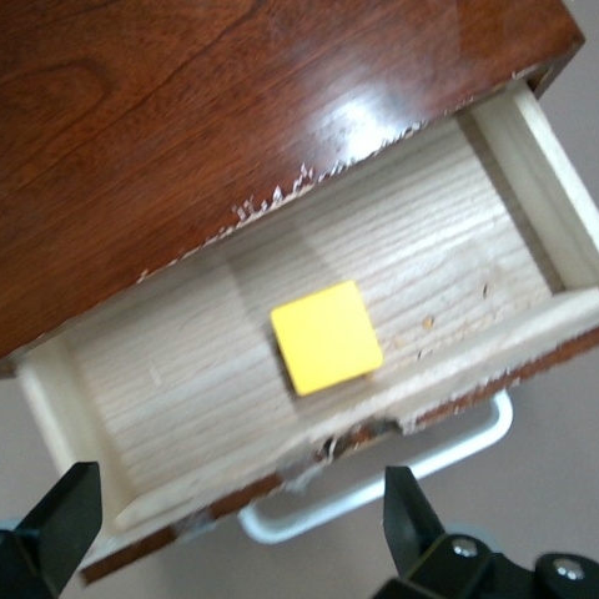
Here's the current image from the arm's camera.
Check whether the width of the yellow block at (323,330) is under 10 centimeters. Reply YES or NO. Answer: YES.
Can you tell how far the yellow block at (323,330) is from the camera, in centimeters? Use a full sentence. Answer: Along the camera's viewing axis, the yellow block at (323,330) is 26.2 centimeters out.
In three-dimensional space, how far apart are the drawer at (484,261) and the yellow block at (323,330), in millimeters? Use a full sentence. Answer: A straight line from the drawer at (484,261) to the yellow block at (323,330) would be 121 millimeters long.
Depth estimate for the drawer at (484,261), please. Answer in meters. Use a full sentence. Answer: Seen from the camera, the drawer at (484,261) lies at a depth of 0.304 meters.
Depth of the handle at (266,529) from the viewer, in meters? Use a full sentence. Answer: In camera coordinates, the handle at (266,529) has a depth of 0.277 meters.
